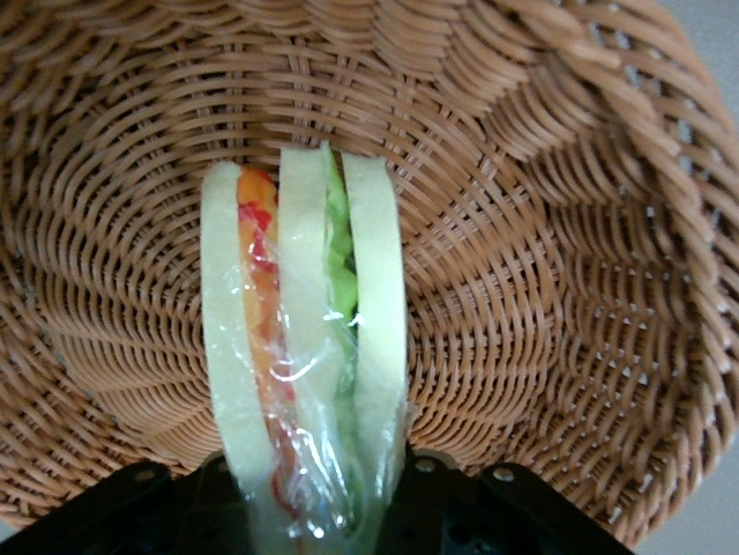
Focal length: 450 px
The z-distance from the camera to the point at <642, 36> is 9 cm.
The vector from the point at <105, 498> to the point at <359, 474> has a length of 6 cm.
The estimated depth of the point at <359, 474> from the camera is 11 cm.
